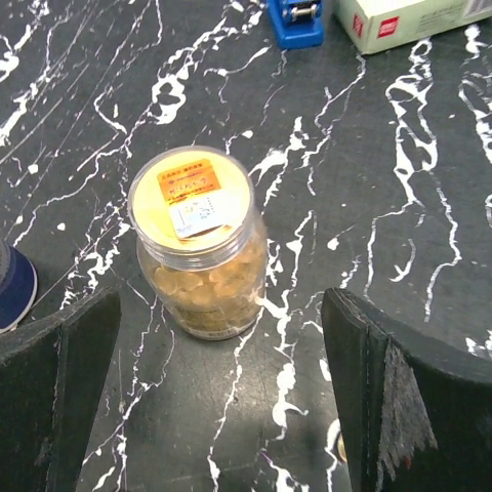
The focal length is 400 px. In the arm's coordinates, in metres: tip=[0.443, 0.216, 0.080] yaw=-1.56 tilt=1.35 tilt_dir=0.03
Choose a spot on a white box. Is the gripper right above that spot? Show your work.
White box: pixel (379, 25)
Spot straight below the gripper: (220, 295)
Error right in the image ≈ 0.098 m
Error up in the image ≈ 0.192 m
Image right, in the arm's axes = (cos(yaw), sin(yaw)) = (cos(-1.56), sin(-1.56)) = (0.011, -1.000)
Image up, in the arm's axes = (-sin(yaw), cos(yaw)) = (1.000, 0.011)
Move = error right · image right + error up · image up = 0.098 · (0.011, -1.000) + 0.192 · (1.000, 0.011) = (0.193, -0.096) m
New position = tip + move = (0.443, 0.216) + (0.193, -0.096) = (0.636, 0.120) m
Length of the move = √(0.193² + (-0.096)²) = 0.216 m
Lined up (within 0.02 m)? 0.216 ≥ 0.02, so no
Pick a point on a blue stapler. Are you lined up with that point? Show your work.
Blue stapler: pixel (295, 17)
Spot straight below the gripper: (220, 295)
Error right in the image ≈ 0.045 m
Error up in the image ≈ 0.207 m
Image right, in the arm's axes = (cos(yaw), sin(yaw)) = (cos(-1.56), sin(-1.56)) = (0.011, -1.000)
Image up, in the arm's axes = (-sin(yaw), cos(yaw)) = (1.000, 0.011)
Move = error right · image right + error up · image up = 0.045 · (0.011, -1.000) + 0.207 · (1.000, 0.011) = (0.207, -0.043) m
New position = tip + move = (0.443, 0.216) + (0.207, -0.043) = (0.650, 0.173) m
Length of the move = √(0.207² + (-0.043)²) = 0.211 m
Lined up (within 0.02 m)? 0.211 ≥ 0.02, so no
